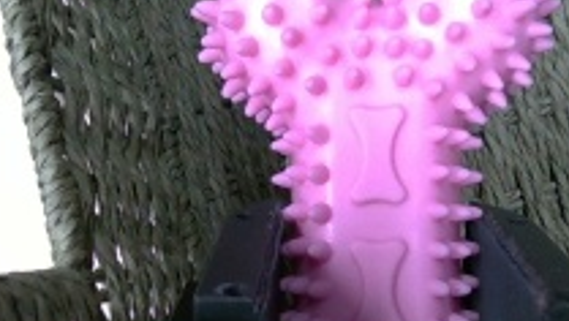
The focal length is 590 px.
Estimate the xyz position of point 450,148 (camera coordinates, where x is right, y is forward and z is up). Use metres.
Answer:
(0.022, 0.079, 0.002)

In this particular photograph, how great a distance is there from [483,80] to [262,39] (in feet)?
0.101

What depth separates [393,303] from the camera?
7.6 cm

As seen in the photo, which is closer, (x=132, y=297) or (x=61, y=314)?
(x=61, y=314)

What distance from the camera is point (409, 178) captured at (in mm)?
78

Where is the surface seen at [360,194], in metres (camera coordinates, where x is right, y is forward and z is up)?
(0.010, 0.078, -0.005)

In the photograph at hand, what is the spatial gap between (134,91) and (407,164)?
0.109m

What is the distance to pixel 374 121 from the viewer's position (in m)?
0.079

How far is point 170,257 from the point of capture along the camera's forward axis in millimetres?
161

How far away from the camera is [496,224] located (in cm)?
8.3

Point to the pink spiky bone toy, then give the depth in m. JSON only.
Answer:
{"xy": [379, 216], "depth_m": 0.078}

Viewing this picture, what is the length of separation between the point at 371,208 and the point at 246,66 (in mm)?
27

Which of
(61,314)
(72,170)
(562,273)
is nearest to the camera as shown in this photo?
(562,273)

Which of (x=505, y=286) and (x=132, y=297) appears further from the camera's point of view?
(x=132, y=297)

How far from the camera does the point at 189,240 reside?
0.581 ft

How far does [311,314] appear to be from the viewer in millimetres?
78

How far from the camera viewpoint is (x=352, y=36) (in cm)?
8.2

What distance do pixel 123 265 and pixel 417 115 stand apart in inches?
3.23
